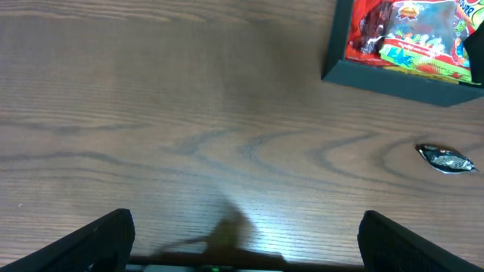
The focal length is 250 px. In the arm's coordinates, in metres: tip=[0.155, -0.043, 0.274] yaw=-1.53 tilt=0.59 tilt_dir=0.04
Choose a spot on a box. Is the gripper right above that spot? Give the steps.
Box: at (346, 72)
Going straight down, the gripper lands at: (242, 183)
Gap right in the picture ≈ 0.147 m
Gap up in the picture ≈ 0.159 m
Picture right, in the arm's axes = (cos(yaw), sin(yaw)) = (cos(-1.53), sin(-1.53)) = (0.041, -0.999)
Picture up, in the arm's axes = (-sin(yaw), cos(yaw)) = (0.999, 0.041)
Move = gap right × picture right + gap up × picture up = 0.147 × (0.041, -0.999) + 0.159 × (0.999, 0.041) = (0.165, -0.140) m
Goal = tip + move = (0.155, -0.043) + (0.165, -0.140) = (0.320, -0.183) m
Length of the move = √(0.165² + (-0.140)²) = 0.216 m
Lined up (within 0.02 m)? 0.216 ≥ 0.02, so no
